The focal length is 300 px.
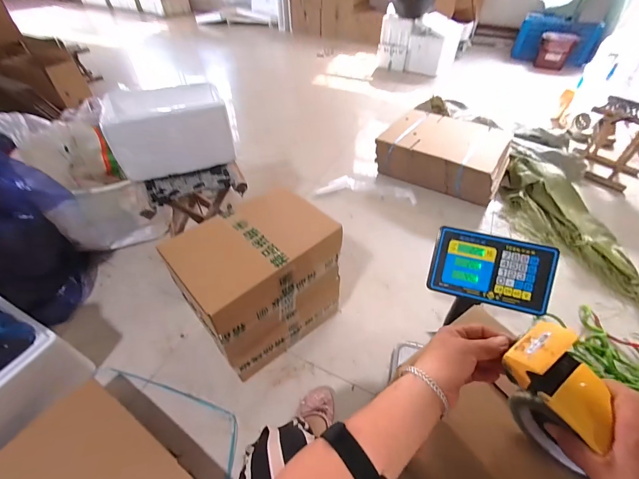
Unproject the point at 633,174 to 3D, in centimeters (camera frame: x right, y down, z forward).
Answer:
(156.8, -32.7, 150.9)

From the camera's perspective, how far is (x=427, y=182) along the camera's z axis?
137.8 centimetres

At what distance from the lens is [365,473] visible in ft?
0.896

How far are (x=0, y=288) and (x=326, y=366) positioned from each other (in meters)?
0.868

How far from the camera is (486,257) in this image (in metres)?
0.669

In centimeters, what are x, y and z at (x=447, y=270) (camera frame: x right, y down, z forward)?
(28.9, 7.1, 68.3)

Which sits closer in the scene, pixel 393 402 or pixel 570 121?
pixel 393 402

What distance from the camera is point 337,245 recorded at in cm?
72.2

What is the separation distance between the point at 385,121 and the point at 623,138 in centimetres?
136.7

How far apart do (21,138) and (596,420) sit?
59.04 inches

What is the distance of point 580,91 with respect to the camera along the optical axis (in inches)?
76.12

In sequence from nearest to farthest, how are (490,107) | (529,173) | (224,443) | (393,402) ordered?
(393,402) < (224,443) < (529,173) < (490,107)

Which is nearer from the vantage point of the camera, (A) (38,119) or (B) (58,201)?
(B) (58,201)

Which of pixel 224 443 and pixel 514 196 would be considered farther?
pixel 514 196

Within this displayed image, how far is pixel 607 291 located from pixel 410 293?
2.277 ft

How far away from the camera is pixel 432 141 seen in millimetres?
1369

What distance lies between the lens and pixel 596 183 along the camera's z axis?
1.455 metres

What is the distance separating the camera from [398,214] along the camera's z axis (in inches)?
54.11

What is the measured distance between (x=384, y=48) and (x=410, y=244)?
6.663 feet

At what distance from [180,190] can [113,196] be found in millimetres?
333

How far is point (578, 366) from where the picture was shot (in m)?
0.316

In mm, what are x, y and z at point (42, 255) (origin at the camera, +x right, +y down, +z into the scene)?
(-807, 47, 881)

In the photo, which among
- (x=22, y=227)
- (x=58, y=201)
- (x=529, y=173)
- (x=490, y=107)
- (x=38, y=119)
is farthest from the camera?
(x=490, y=107)
